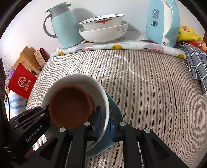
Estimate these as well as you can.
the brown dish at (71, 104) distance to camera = 12 cm.
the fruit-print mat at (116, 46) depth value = 23 cm.
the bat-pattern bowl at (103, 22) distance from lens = 18 cm.
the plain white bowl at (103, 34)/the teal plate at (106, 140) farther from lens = The plain white bowl.
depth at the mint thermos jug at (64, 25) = 23 cm.
